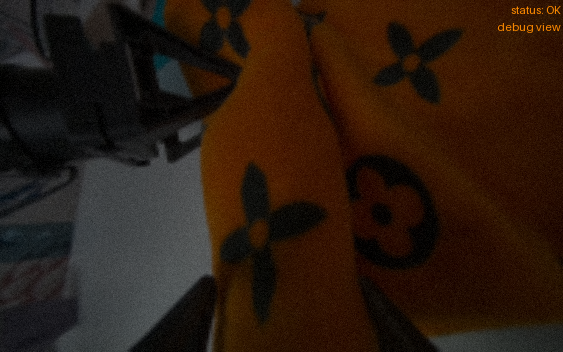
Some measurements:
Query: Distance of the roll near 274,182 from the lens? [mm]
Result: About 90 mm
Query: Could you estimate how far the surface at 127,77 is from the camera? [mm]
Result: About 111 mm
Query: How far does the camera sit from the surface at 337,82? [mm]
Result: About 123 mm
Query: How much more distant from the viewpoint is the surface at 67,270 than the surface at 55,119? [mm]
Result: About 404 mm
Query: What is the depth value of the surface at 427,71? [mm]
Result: About 117 mm
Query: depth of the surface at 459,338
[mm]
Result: About 110 mm
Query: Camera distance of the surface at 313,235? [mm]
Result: About 83 mm
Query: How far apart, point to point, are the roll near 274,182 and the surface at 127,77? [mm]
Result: About 102 mm
